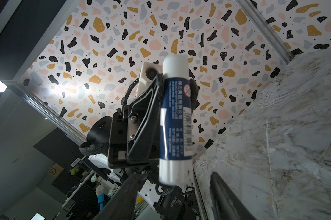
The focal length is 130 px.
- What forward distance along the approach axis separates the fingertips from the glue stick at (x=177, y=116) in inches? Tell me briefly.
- Something like 0.6 inches.
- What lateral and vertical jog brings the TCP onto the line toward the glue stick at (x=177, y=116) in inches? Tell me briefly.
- Approximately 0.1 inches to the right and 1.6 inches up.
